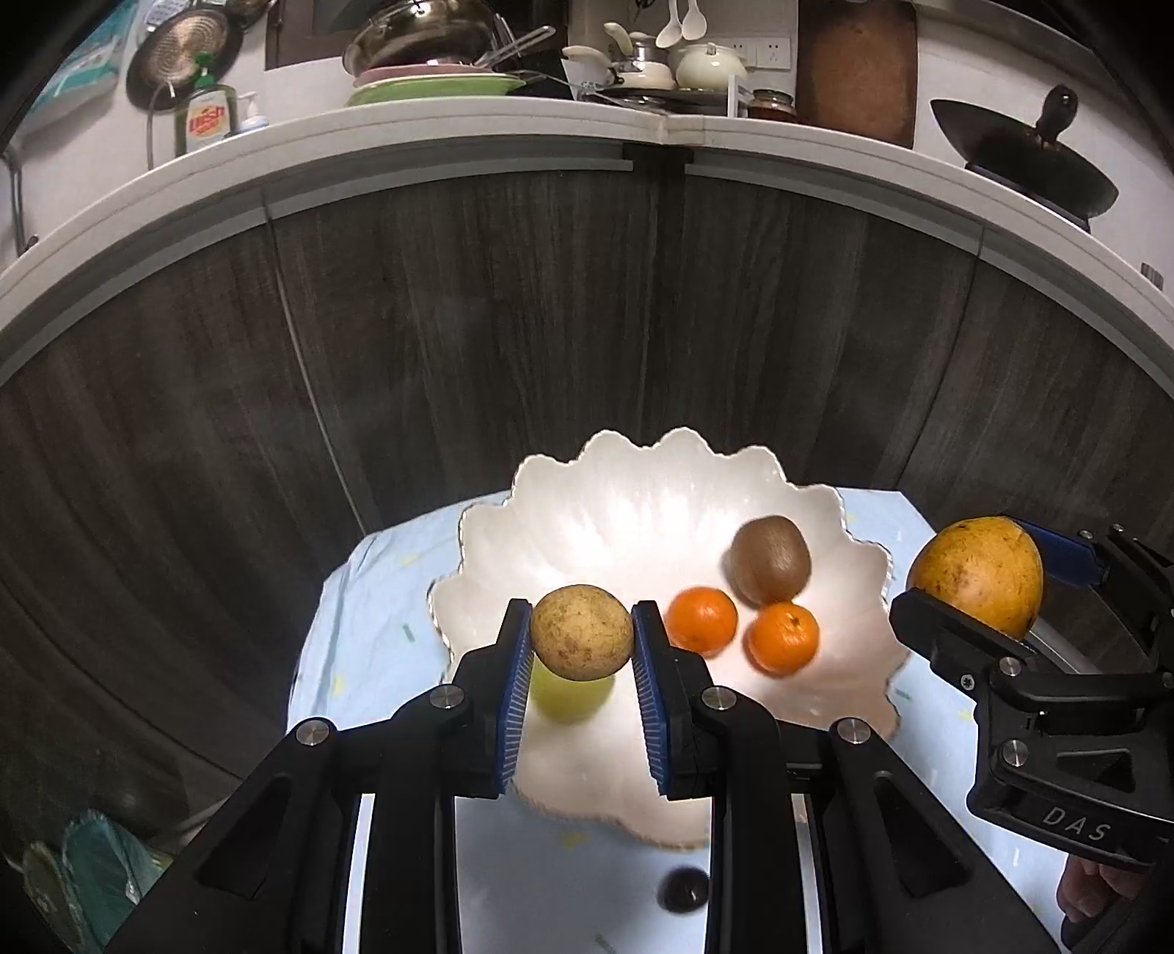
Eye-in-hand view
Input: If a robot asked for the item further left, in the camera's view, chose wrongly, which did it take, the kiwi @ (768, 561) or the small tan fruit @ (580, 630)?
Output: the kiwi
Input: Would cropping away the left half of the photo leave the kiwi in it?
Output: yes
